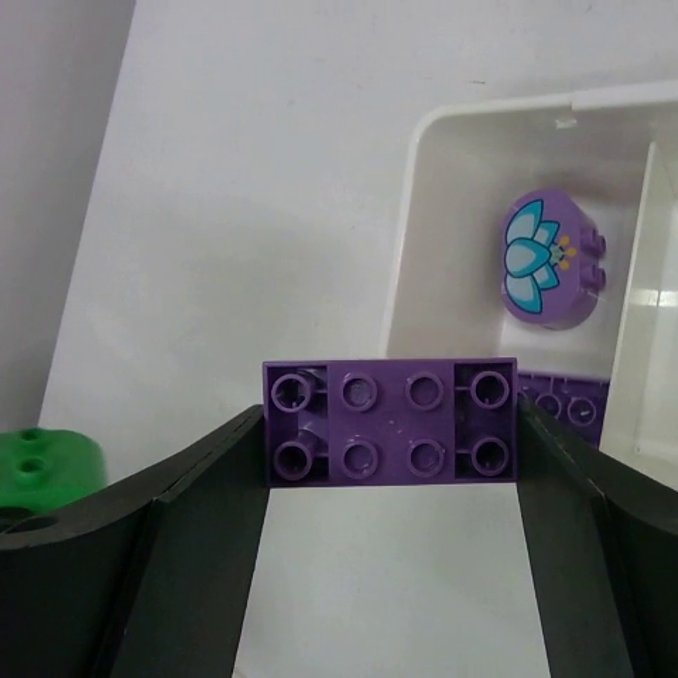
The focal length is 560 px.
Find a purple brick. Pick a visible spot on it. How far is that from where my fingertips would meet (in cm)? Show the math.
Where the fingertips would meet: at (394, 415), depth ≈ 14.9 cm
Purple brick: at (349, 423), depth ≈ 13.5 cm
Ahead = object depth − fingertip depth = 13.5 − 14.9 = -1.4 cm
Right of the fingertips ≈ -1.0 cm
Down from the fingertips ≈ 0.0 cm
Total distance = √(ahead² + right² + down²) = √((-1.4)² + (-1.0)² + 0.0²) = 1.7 cm
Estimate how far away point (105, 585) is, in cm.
6.7
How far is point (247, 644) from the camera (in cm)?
38.8
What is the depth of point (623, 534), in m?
0.070
